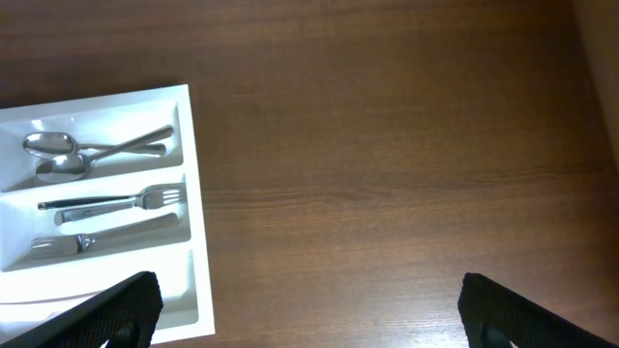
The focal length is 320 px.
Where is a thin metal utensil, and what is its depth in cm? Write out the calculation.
Pixel: (63, 246)
Edges: (30, 251), (176, 223)
Size in the image = sqrt((176 - 30)**2 + (251 - 223)**2) = 149 px
Real size ~ 20.4 cm
Depth = focal length * real size / size in the image = 320 * 20.4 / 149 = 43.8 cm
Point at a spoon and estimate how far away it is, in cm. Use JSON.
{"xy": [65, 168], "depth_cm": 44.4}
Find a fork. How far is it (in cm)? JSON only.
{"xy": [153, 199], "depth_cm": 45.2}
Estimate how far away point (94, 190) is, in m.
0.452
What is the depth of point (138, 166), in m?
0.467
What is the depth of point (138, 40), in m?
0.507
